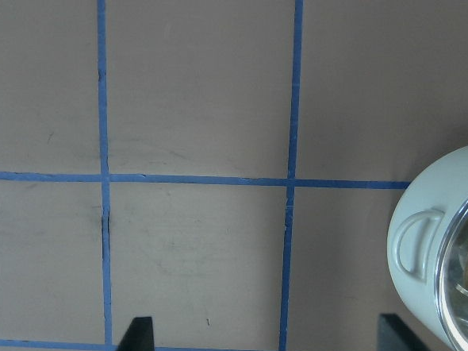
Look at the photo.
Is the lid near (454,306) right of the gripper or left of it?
right
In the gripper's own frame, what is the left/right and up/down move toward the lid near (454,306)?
20.2 cm to the right, then 7.4 cm down
